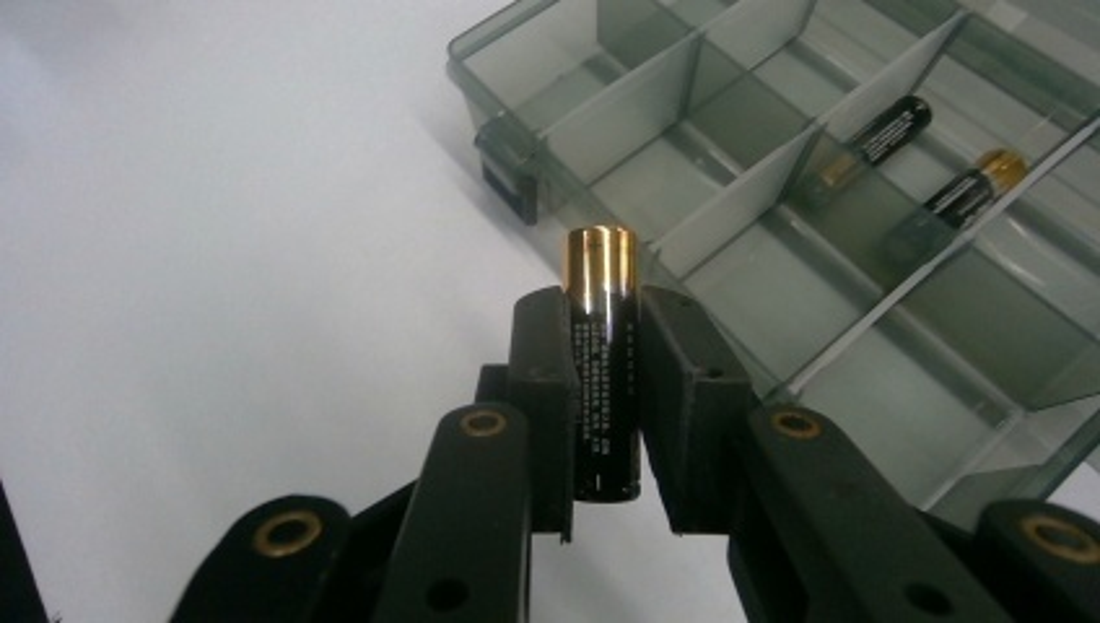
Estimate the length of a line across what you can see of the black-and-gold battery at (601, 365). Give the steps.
Actual size ≈ 5.0 cm
Edges: (601, 227), (601, 499)
Size in pixels = 499 - 227 = 272 px
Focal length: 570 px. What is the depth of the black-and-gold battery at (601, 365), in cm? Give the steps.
Depth = focal length * actual size / size in pixels = 570 * 5.0 / 272 = 10.5 cm
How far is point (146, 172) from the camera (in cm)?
22.3
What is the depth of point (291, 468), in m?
0.174
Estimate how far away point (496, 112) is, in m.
0.172
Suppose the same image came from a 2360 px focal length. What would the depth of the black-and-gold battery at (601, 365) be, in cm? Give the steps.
Depth = focal length * actual size / size in pixels = 2360 * 5.0 / 272 = 43.4 cm
